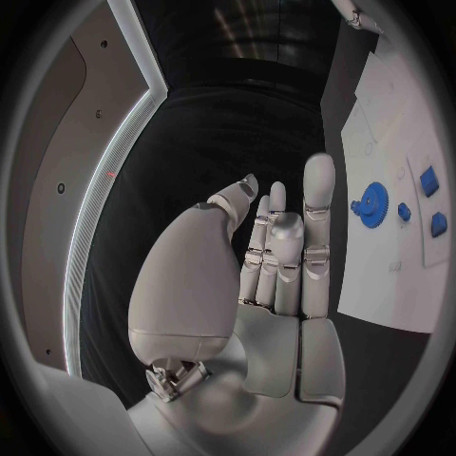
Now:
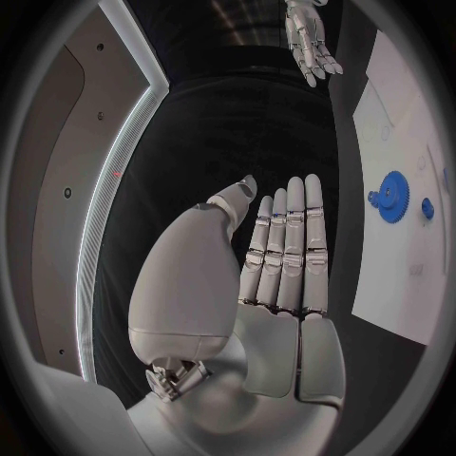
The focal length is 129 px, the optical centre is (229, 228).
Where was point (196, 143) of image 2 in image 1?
[191, 150]
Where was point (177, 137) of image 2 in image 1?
[173, 142]
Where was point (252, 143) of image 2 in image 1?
[245, 154]
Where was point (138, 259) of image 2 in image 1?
[128, 261]
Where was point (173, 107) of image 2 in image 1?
[170, 113]
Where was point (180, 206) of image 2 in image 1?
[174, 211]
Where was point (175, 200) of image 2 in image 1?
[168, 205]
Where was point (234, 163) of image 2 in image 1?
[227, 172]
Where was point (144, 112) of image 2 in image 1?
[142, 115]
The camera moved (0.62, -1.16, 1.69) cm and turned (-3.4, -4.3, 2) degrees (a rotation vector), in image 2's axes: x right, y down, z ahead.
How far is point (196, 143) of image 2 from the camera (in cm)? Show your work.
Match in image 1: (191, 150)
Lens distortion: too large to triangulate
Depth by eye ≈ 72.6 cm
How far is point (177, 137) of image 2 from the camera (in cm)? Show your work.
Match in image 1: (173, 142)
Lens distortion: too large to triangulate
Depth by eye ≈ 81.7 cm
